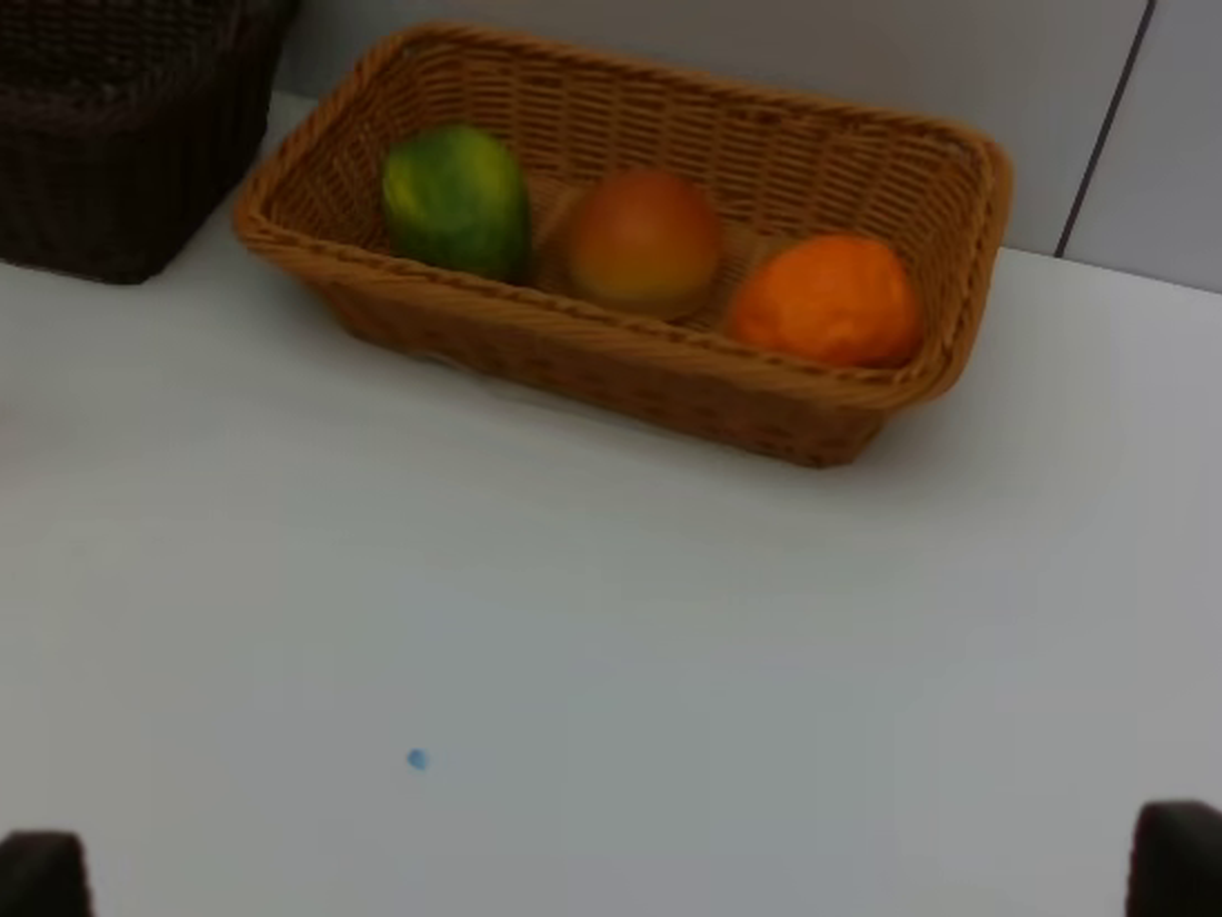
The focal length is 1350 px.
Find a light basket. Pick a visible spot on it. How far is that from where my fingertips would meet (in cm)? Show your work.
Where the fingertips would meet: pixel (603, 875), depth ≈ 12.0 cm
Light basket: pixel (613, 370), depth ≈ 51.7 cm
Ahead = object depth - fingertip depth = 51.7 - 12.0 = 39.7 cm
Right of the fingertips ≈ 1.2 cm
Down from the fingertips ≈ -9.4 cm
Distance = √(ahead² + right² + down²) = √(39.7² + 1.2² + (-9.4)²) = 40.8 cm
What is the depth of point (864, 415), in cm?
49.0
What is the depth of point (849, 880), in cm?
41.6
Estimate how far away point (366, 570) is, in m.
0.487
